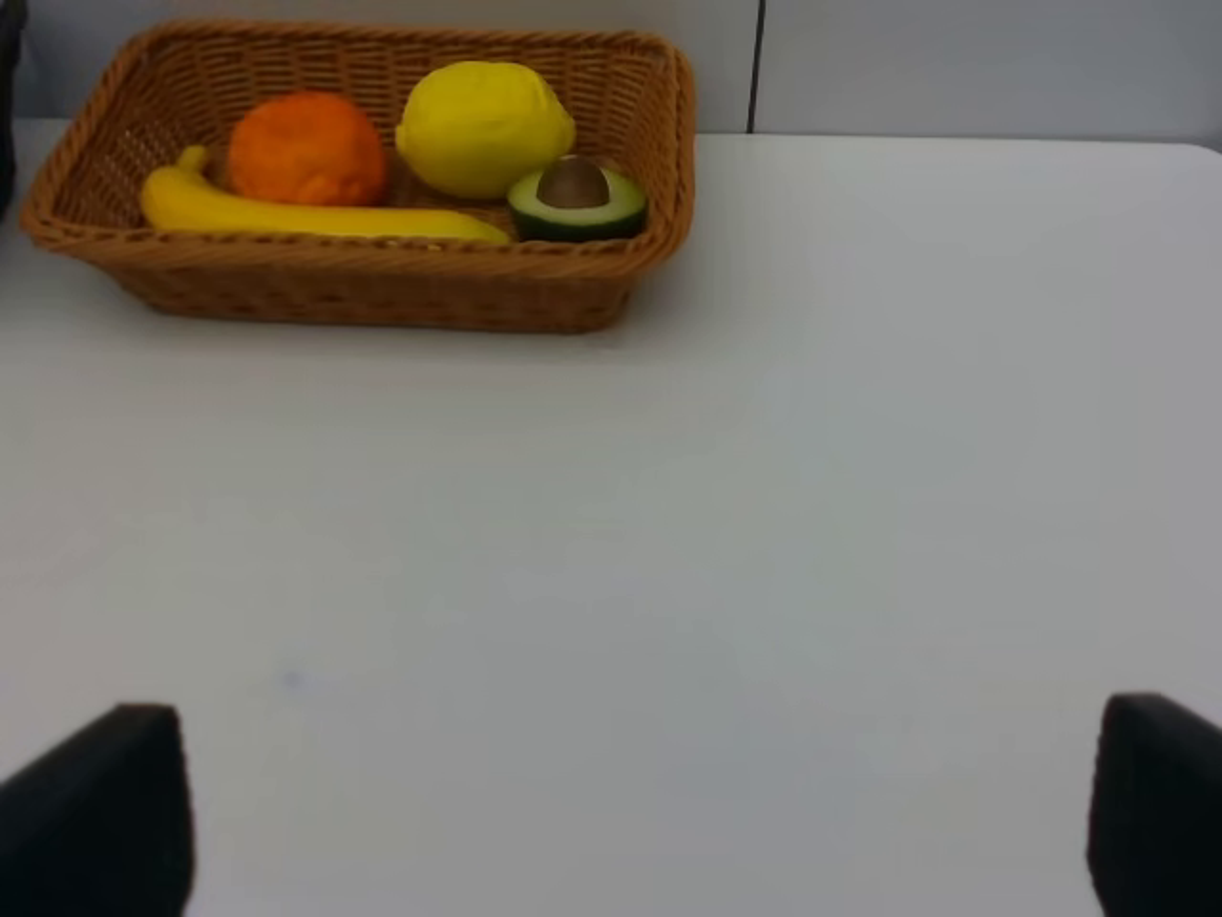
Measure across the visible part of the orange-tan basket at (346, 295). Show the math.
Physical size ≈ 29.7 cm
Edge pixels: (42, 166), (693, 186)
Size in pixels = √((693 − 42)² + (186 − 166)²) = 651 px
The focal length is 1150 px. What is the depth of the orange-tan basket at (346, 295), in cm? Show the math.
Depth = focal length × physical size / size in pixels = 1150 × 29.7 / 651 = 52.5 cm
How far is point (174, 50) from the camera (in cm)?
62.3
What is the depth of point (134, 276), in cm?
52.1
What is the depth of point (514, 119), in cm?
54.8
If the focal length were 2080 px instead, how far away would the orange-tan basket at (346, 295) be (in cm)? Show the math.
Depth = focal length × physical size / size in pixels = 2080 × 29.7 / 651 = 94.9 cm
